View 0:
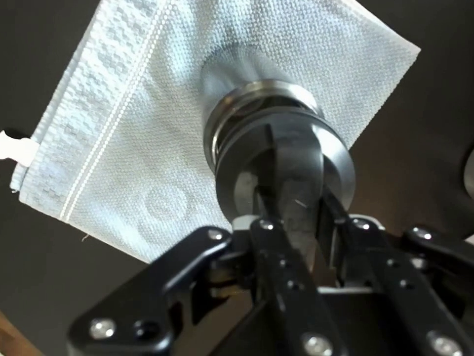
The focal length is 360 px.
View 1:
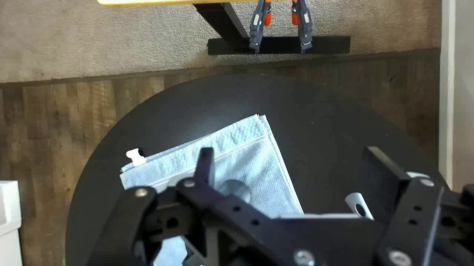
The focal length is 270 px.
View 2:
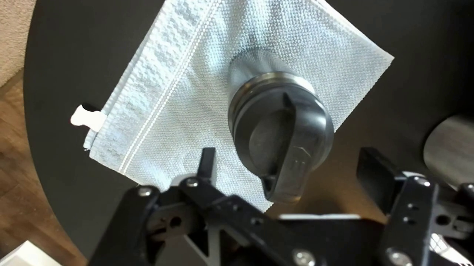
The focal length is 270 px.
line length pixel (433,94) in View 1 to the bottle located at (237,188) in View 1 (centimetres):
112
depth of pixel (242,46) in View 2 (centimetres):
39
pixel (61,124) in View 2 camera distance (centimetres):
45
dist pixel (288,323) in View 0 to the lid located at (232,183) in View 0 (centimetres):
12
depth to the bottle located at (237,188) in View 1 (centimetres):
63
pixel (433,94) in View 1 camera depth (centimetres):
124
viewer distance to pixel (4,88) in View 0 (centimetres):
41
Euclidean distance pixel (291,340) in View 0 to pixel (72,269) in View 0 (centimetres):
51
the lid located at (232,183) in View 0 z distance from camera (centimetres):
19
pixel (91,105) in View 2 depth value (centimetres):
43
